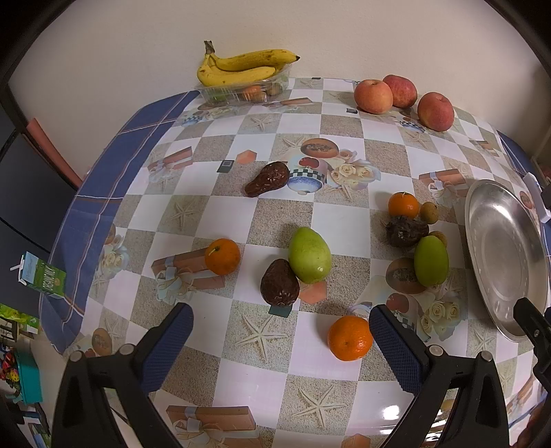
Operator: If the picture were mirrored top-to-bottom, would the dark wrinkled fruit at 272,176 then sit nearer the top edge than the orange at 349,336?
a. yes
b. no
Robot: b. no
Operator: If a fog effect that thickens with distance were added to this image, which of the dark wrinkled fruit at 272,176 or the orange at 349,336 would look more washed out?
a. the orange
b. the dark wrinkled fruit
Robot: b. the dark wrinkled fruit
